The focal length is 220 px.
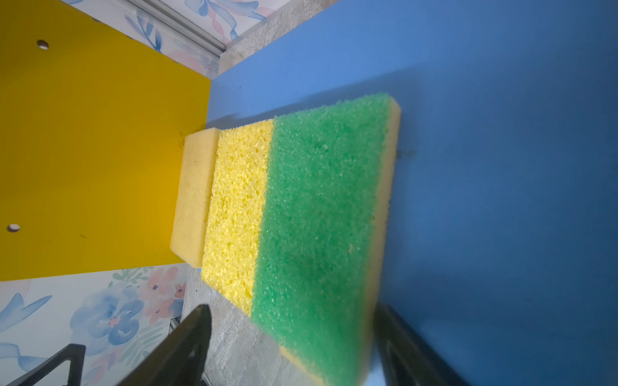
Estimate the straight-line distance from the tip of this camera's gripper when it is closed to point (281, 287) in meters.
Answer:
0.021

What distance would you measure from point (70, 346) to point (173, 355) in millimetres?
261

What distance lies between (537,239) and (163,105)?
27.4 centimetres

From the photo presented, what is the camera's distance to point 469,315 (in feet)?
0.252

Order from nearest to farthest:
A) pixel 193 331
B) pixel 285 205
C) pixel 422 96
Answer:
pixel 193 331
pixel 422 96
pixel 285 205

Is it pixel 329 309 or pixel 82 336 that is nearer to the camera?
pixel 329 309

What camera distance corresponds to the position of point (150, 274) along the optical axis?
562 mm

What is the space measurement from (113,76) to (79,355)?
0.852ft

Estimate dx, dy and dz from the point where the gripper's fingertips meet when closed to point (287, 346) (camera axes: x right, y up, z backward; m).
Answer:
(-0.001, -0.022, -0.014)

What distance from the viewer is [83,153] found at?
7.08 inches

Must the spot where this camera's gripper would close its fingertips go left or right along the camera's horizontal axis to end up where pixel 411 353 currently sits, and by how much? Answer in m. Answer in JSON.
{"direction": "right", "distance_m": 0.040}

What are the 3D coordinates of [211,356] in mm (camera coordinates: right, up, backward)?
(-168, -319, -450)

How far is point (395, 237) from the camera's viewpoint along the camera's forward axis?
3.79 inches

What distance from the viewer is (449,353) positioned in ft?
0.260

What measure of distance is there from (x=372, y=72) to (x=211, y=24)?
0.590 metres

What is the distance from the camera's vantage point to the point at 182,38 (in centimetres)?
55.5

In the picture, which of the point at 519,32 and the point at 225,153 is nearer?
the point at 519,32

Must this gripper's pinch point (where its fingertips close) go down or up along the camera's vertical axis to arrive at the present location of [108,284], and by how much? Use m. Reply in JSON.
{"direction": "down", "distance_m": 0.148}

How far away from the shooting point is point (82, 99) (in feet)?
0.581

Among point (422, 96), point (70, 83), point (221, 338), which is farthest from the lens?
point (221, 338)

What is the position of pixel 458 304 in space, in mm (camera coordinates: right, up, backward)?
(61, -38, -79)

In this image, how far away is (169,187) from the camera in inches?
8.90

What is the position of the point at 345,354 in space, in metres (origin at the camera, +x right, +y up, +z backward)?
(0.021, -0.061, -0.086)

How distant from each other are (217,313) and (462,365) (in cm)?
47.2

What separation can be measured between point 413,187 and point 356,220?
30 millimetres

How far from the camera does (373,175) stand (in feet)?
0.279

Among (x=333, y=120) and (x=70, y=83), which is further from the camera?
(x=70, y=83)
